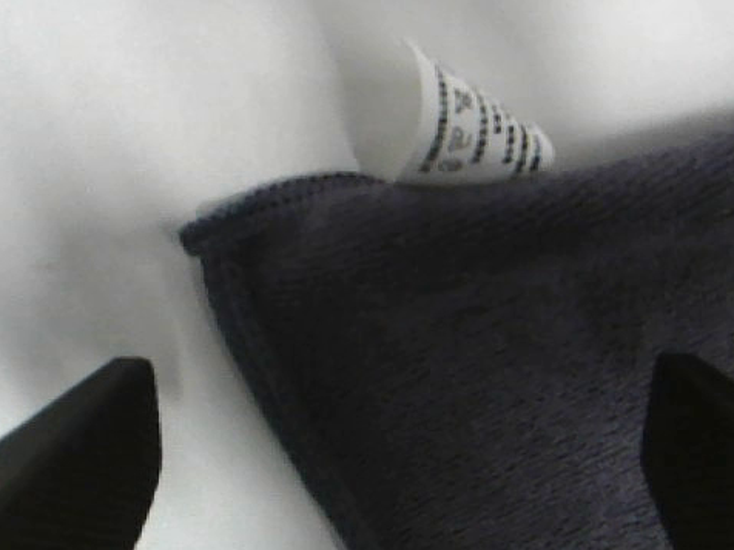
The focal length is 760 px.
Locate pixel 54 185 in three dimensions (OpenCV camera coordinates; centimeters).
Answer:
(-5.4, -1.6, 13.4)

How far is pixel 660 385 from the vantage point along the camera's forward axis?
11.6 cm

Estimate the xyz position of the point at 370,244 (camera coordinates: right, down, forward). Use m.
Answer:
(0.001, -0.005, 0.134)

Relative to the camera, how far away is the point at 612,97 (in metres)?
0.13

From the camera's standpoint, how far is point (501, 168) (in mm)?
132

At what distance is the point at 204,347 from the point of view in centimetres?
14.2

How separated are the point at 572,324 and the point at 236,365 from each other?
6.2 cm

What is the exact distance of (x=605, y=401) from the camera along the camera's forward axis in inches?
5.70

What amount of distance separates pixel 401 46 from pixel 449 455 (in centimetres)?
7.6

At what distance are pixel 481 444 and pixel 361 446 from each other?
0.02 meters

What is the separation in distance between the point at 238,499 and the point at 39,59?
87 mm

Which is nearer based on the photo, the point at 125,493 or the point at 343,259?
the point at 125,493

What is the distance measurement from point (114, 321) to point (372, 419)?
0.164 ft

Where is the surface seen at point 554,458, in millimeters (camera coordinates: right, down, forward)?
(36, 35, 147)

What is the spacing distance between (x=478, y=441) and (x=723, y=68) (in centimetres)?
8.1

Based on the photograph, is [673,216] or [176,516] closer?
[673,216]

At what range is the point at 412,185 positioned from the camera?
0.440 ft

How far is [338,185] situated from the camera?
0.13 metres

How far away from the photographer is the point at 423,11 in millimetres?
127

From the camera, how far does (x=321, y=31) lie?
0.13 meters
